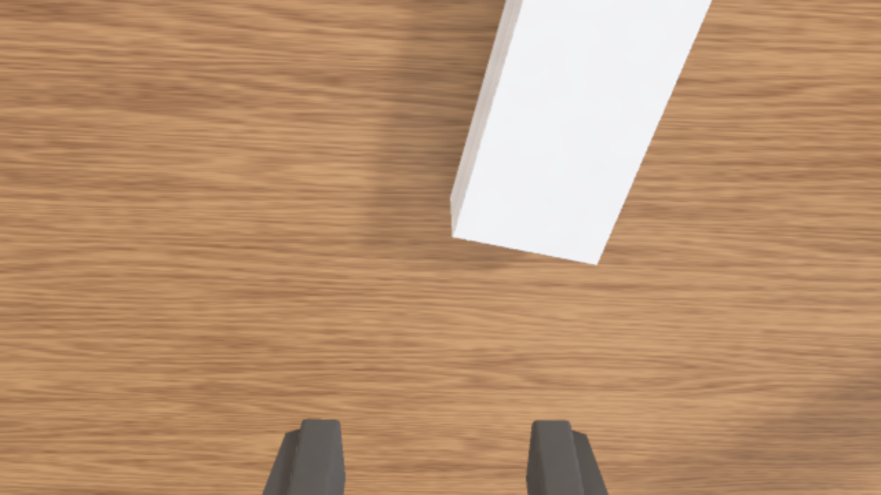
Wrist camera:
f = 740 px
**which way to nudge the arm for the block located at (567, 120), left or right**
Right

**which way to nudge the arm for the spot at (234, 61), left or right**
Left

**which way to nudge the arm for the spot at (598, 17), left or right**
Right

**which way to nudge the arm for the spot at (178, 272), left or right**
Left

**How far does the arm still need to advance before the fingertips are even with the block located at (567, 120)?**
132 mm

